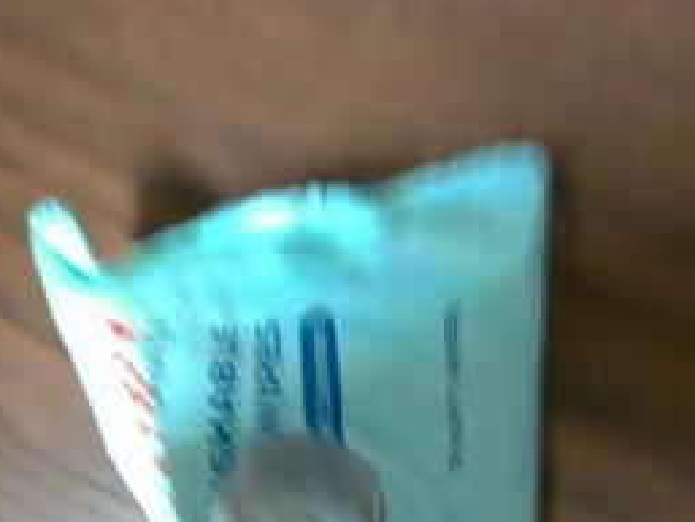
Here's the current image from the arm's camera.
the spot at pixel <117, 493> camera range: 15.3 centimetres.
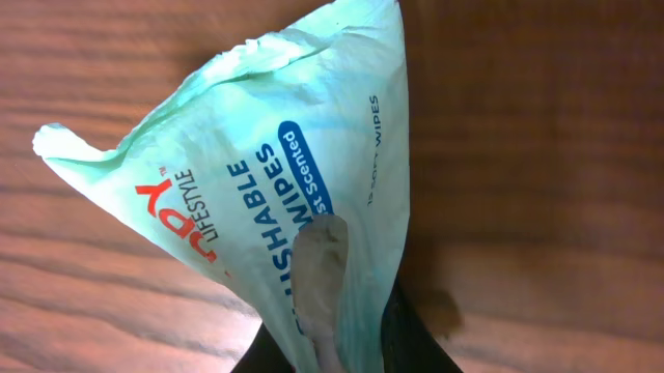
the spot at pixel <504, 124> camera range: 10.0 centimetres.
